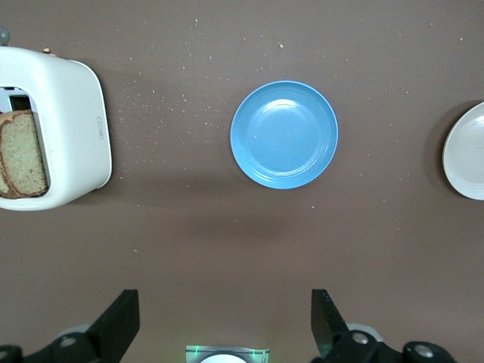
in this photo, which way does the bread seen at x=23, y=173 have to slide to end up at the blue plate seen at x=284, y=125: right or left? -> Right
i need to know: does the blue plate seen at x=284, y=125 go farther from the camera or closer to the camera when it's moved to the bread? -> Closer
